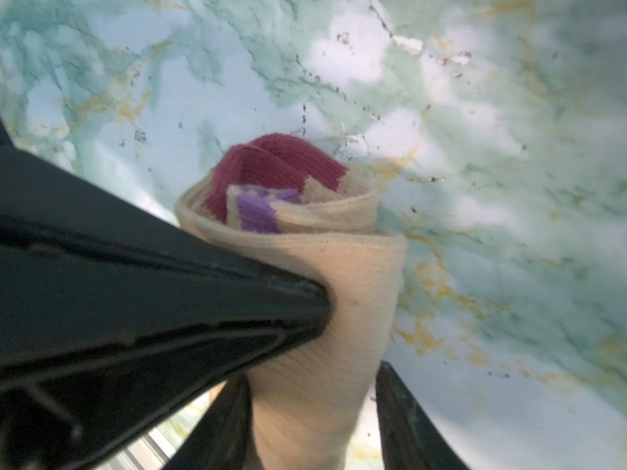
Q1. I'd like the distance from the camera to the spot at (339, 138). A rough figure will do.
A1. Close to 10 cm.

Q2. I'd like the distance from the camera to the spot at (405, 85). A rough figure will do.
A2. Close to 9 cm.

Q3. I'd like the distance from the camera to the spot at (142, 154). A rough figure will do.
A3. Close to 15 cm.

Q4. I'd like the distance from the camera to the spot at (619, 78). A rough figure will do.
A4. Close to 7 cm.

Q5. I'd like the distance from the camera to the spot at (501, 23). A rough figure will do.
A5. Close to 8 cm.

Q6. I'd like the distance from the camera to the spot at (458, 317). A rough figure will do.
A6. Close to 9 cm.

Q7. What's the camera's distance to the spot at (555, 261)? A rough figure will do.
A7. Somewhere near 8 cm.

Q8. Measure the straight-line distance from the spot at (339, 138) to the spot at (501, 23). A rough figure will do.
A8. approx 6 cm

